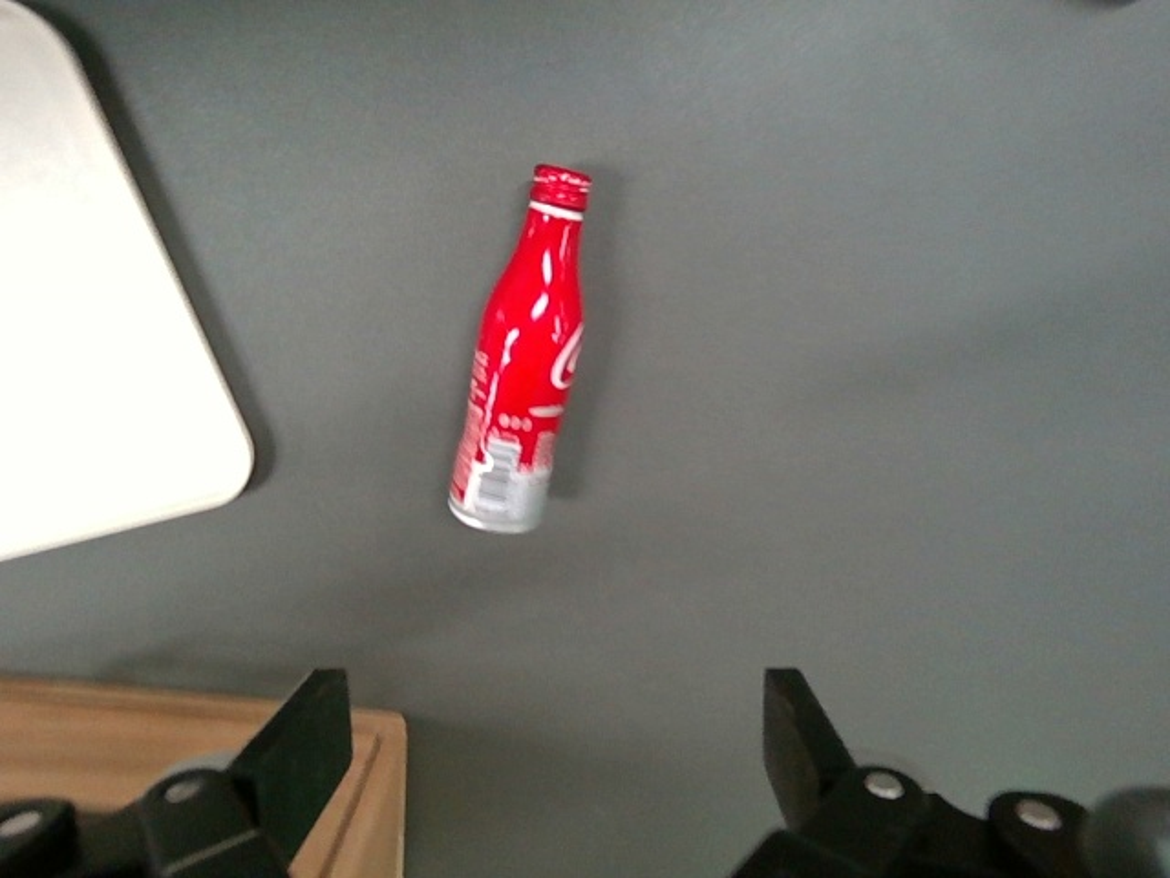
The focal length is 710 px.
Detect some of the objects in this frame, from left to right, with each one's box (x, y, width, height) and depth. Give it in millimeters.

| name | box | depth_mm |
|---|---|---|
| white board | [0, 0, 252, 560] | 396 |
| brown wooden board | [0, 679, 406, 199] | 417 |
| red bottle | [450, 165, 140, 367] | 338 |

